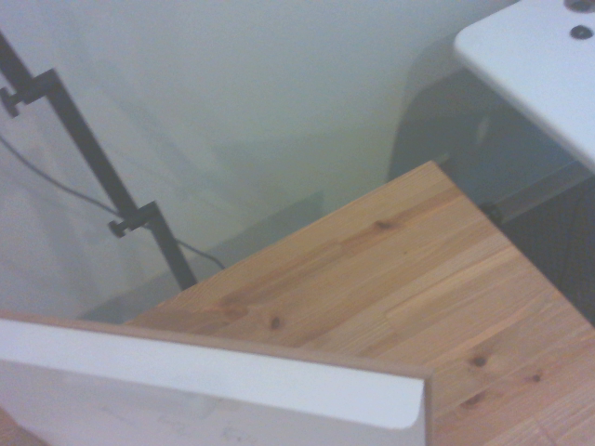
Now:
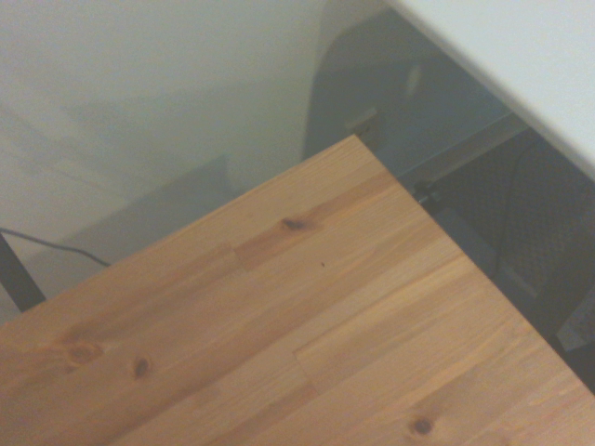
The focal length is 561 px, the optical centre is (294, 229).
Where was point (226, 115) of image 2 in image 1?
[324, 158]
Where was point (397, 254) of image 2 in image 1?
[461, 246]
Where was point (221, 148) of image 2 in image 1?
[319, 185]
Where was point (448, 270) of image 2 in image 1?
[500, 257]
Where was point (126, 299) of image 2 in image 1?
[263, 278]
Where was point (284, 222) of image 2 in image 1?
[376, 223]
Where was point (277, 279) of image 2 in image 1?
[370, 264]
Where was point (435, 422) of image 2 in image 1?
[488, 358]
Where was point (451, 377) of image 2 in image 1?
[500, 329]
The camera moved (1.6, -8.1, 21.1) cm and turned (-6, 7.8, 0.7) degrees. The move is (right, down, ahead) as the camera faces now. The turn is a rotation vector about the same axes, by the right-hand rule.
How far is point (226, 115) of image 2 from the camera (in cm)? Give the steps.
In image 1: (324, 158)
Lens distortion: small
With the camera's turn undone = (324, 158) rotated by (6, -7.8, -0.7) degrees = (246, 97)
Parallax in x = 246 − 226 = 20 px
Pixels from centre = 246 − 294 = -48 px
Depth = (focal length × move right − pixels from centre × move ahead) ÷ parallax = (561 × 1.6 − (-48) × 21.1) ÷ 20 = (897.6 − (-1012.8)) ÷ 20 = 1910.4 ÷ 20 = 95.5 cm
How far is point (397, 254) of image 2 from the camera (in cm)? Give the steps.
In image 1: (461, 246)
Lens distortion: small
With the camera's turn undone = (461, 246) rotated by (6, -7.8, -0.7) degrees = (381, 186)
Parallax in y = 186 − 254 = -68 px
Pixels from centre = 186 − 229 = -43 px
Depth = (focal length × move down − pixels from centre × move ahead) ÷ parallax = (561 × (-8.1) − (-43) × 21.1) ÷ (-68) = (-4544.1 − (-907.3)) ÷ (-68) = -3636.8 ÷ (-68) = 53.5 cm
